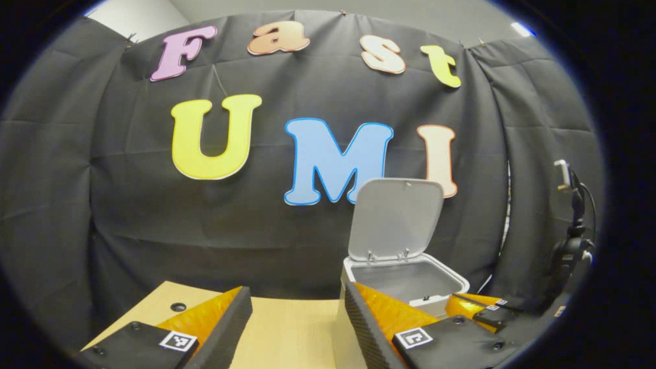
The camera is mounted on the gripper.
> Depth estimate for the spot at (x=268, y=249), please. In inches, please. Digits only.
25.5
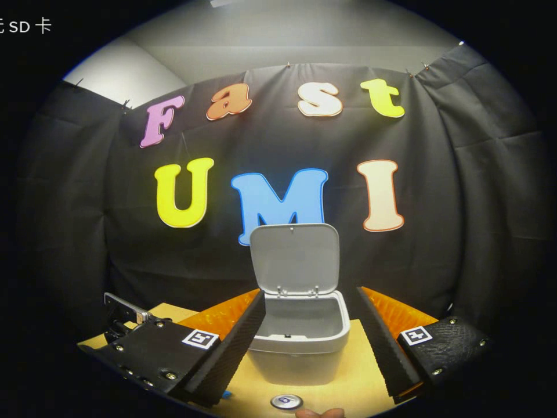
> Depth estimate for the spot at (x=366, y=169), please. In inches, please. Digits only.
24.1
